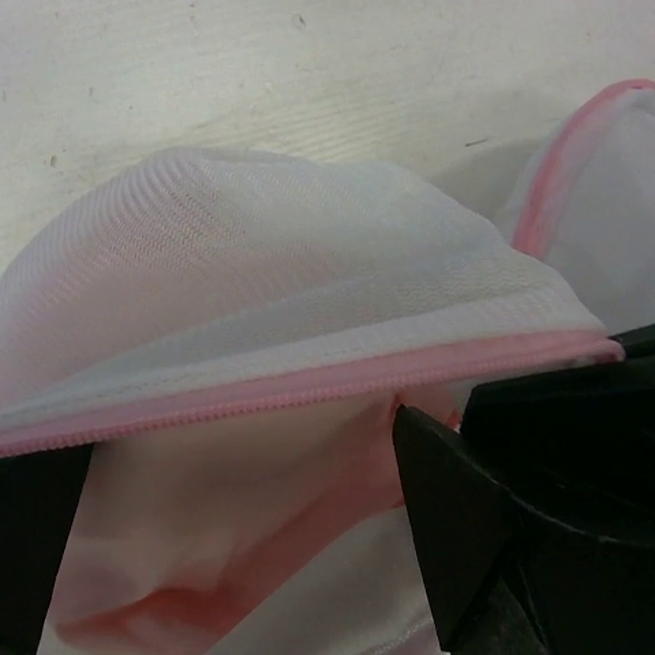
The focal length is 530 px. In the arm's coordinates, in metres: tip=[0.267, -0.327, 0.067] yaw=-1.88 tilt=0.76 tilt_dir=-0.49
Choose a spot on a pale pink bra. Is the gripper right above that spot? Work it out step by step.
Pale pink bra: at (229, 546)
Spot straight below the gripper: (231, 383)
Gap right in the picture: about -0.003 m
Gap up in the picture: about -0.052 m
Picture right, in the arm's axes = (cos(yaw), sin(yaw)) = (cos(-1.88), sin(-1.88)) = (-0.304, -0.953)
Picture up, in the arm's axes = (-sin(yaw), cos(yaw)) = (0.953, -0.304)
Move = gap right * picture right + gap up * picture up = -0.003 * (-0.304, -0.953) + (-0.052) * (0.953, -0.304) = (-0.049, 0.019) m
Target = tip + move = (0.267, -0.327) + (-0.049, 0.019) = (0.218, -0.308) m
Distance to move = sqrt((-0.049)^2 + 0.019^2) = 0.053 m
Lined up (within 0.02 m)? 0.053 >= 0.02, so no
